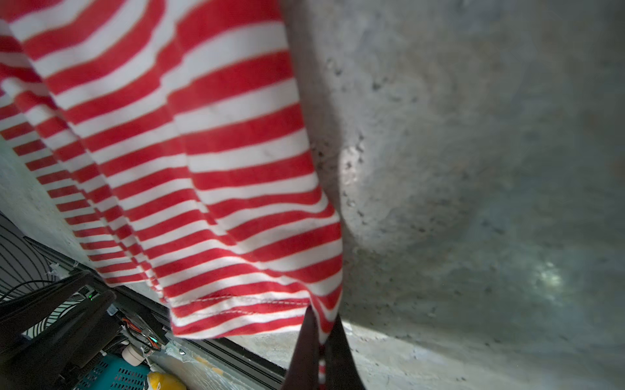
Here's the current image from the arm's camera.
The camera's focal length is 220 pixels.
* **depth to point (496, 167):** 5 centimetres.
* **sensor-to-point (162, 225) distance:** 10 centimetres.
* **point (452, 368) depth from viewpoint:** 8 centimetres.
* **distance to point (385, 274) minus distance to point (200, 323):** -4 centimetres.
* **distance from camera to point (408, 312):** 8 centimetres.
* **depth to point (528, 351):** 7 centimetres.
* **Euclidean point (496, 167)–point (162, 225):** 12 centimetres.
